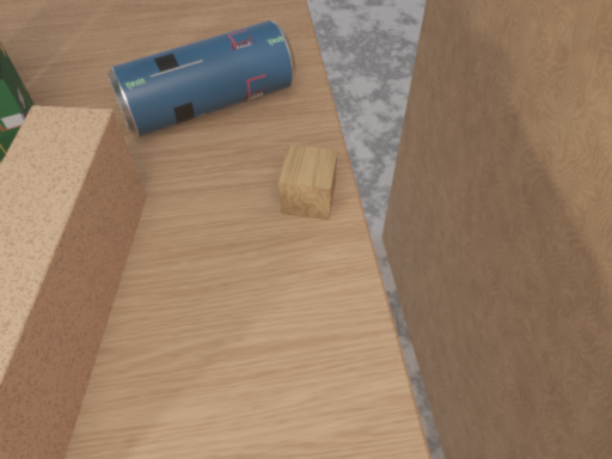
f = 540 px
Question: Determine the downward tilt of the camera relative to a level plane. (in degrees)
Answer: 54

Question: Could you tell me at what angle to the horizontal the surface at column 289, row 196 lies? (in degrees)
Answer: 90

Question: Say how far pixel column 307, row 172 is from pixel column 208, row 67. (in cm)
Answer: 11.5

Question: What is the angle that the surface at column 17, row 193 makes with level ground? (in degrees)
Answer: 0

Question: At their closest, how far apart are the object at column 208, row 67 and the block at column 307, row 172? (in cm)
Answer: 7.3

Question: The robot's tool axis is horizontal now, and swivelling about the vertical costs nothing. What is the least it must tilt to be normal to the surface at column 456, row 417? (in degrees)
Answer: 0

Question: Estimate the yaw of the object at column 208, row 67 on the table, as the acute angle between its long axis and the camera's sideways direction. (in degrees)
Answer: 26

